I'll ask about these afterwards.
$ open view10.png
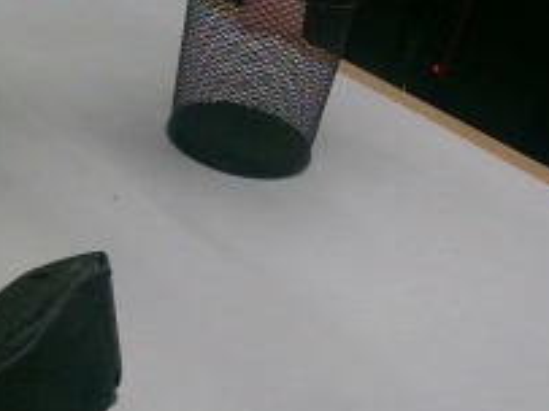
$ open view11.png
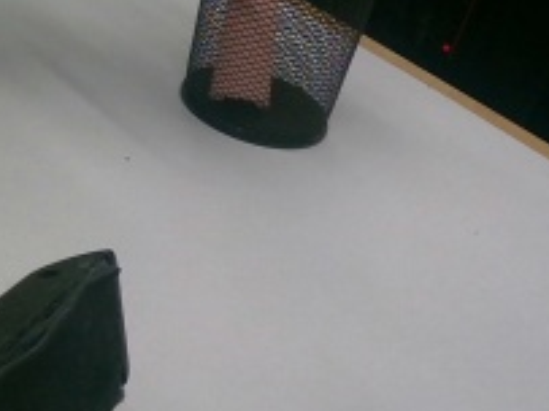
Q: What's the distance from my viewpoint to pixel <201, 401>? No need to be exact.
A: 17 centimeters
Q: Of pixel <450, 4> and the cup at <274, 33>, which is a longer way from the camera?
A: pixel <450, 4>
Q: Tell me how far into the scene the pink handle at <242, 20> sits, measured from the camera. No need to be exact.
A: 28 centimeters
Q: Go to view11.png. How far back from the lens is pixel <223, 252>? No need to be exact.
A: 23 centimeters
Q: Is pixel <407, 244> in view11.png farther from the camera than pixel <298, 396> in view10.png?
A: yes
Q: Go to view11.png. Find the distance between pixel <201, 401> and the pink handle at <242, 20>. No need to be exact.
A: 18 centimeters
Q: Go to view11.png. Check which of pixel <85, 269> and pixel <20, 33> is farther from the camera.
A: pixel <20, 33>
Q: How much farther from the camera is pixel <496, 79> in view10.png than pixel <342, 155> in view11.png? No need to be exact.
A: 138 centimeters
